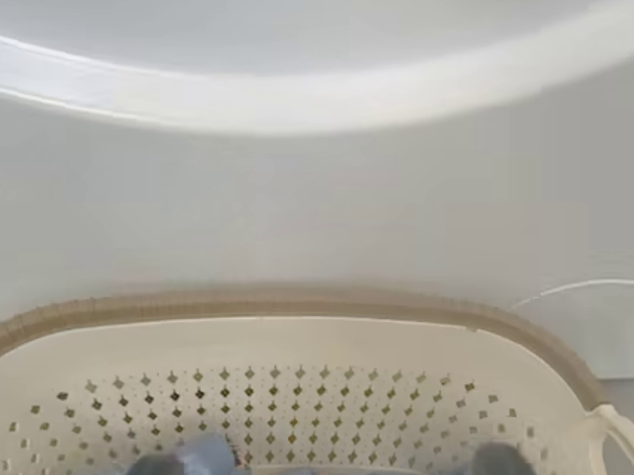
Measured from the camera, the spot at pixel x=426, y=27 is 246 mm away.
Of the spot at pixel x=262, y=358 and the spot at pixel x=150, y=169, the more distant from the viewpoint is the spot at pixel x=262, y=358.
Measured from the camera, the farther of the spot at pixel x=110, y=389 and the spot at pixel x=278, y=199 is the spot at pixel x=110, y=389.
